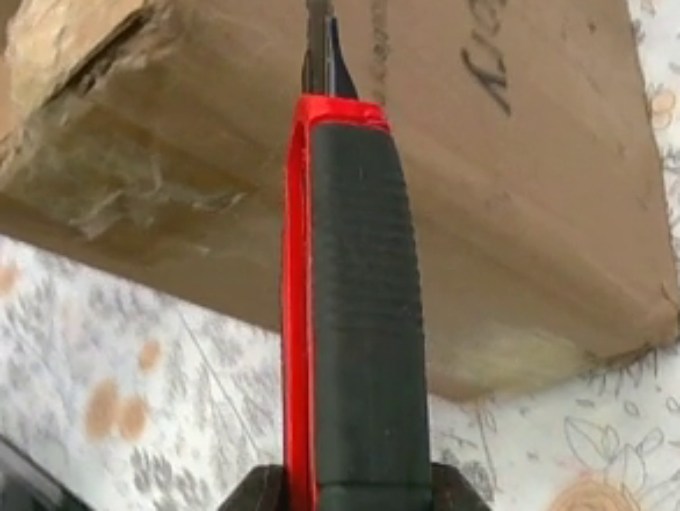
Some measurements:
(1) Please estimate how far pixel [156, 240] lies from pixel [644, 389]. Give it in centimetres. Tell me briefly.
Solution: Close to 17.7 centimeters.
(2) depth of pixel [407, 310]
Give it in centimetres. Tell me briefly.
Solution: Approximately 13.2 centimeters.
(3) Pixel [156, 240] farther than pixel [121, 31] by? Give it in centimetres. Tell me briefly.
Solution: by 6.0 centimeters
